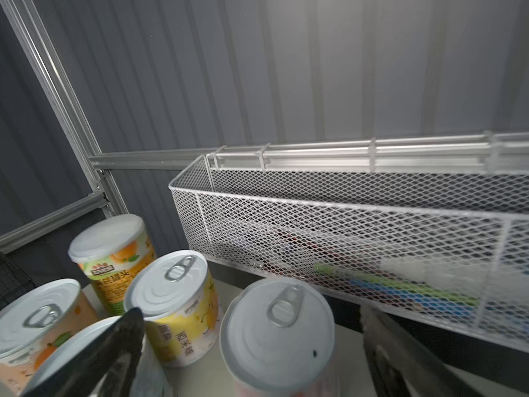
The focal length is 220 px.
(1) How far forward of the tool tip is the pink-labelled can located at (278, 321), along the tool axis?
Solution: Projected onto the approach axis, the distance from the fingertips to the pink-labelled can located at (278, 321) comes to 35 mm.
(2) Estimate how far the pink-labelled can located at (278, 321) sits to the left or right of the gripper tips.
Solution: To be in line with the pink-labelled can located at (278, 321), the fingertips should slide 17 mm to the right.
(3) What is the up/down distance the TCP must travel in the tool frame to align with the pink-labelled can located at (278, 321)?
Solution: Viewed through the wrist-mounted camera, the pink-labelled can located at (278, 321) is displaced vertically from the gripper's boresight by 51 mm down.
